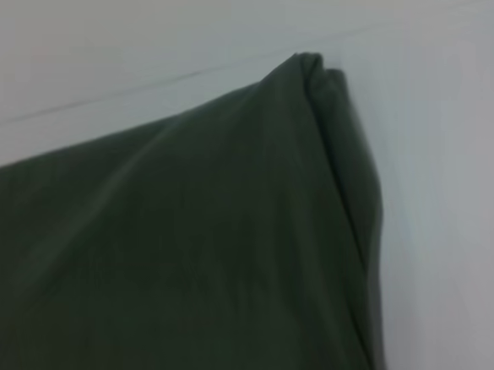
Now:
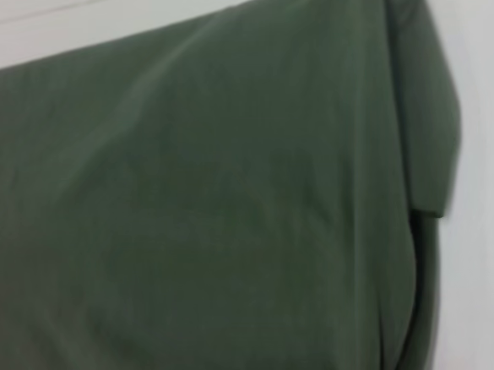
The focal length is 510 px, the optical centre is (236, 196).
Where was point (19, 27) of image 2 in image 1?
[11, 127]
